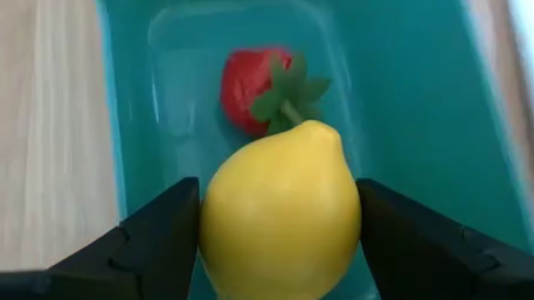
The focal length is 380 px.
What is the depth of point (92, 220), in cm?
13.3
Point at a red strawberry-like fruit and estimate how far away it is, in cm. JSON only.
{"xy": [251, 90], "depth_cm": 13.0}
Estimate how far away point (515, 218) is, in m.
0.093
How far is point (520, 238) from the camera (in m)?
0.092
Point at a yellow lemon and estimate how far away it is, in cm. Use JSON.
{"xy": [281, 216], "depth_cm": 8.2}
